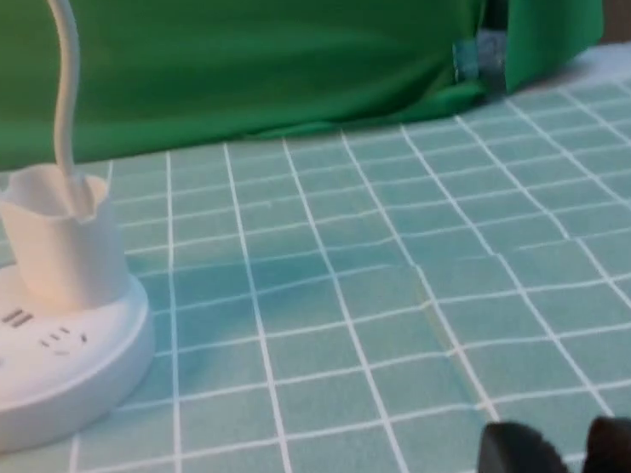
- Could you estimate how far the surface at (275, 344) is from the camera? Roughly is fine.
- 405 mm
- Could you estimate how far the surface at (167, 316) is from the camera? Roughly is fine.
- 435 mm
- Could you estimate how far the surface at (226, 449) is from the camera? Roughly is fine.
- 342 mm
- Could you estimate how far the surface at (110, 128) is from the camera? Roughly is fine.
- 638 mm
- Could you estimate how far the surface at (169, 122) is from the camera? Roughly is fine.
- 642 mm
